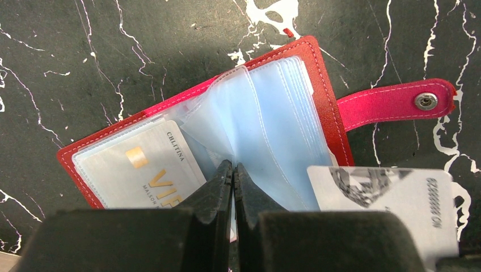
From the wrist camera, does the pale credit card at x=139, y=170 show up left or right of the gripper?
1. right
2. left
2
